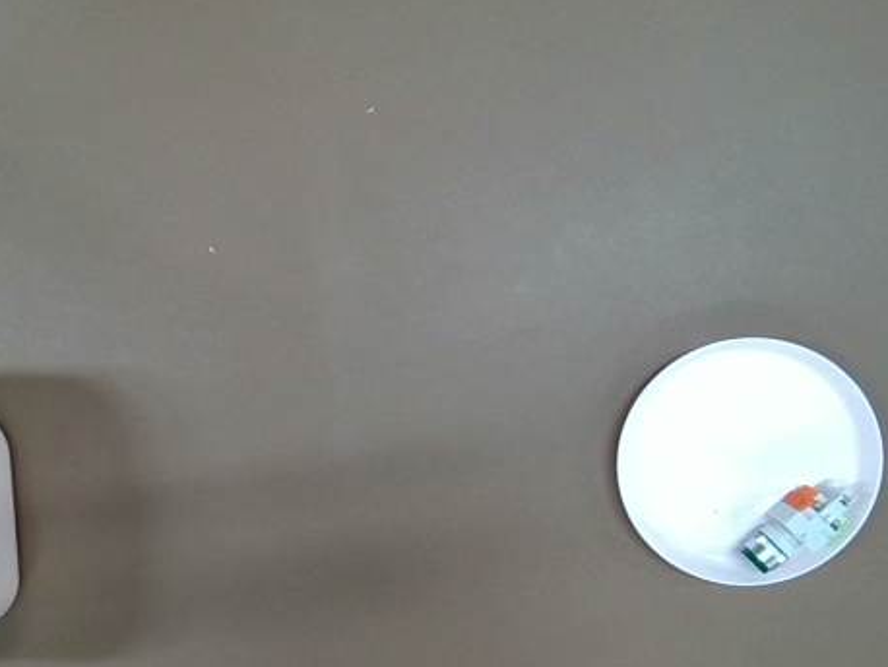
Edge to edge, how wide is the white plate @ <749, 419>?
18.5 centimeters

